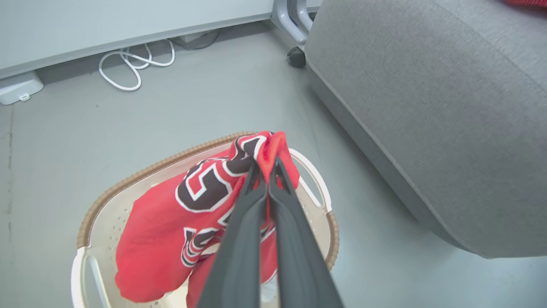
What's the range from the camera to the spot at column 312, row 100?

About 61.3 centimeters

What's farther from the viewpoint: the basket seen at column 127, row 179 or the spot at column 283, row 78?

The spot at column 283, row 78

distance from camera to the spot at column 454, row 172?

About 30.4 centimeters

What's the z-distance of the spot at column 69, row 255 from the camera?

About 33.7 centimeters

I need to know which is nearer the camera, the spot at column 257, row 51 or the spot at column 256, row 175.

The spot at column 256, row 175

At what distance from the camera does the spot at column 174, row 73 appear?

About 57.3 centimeters

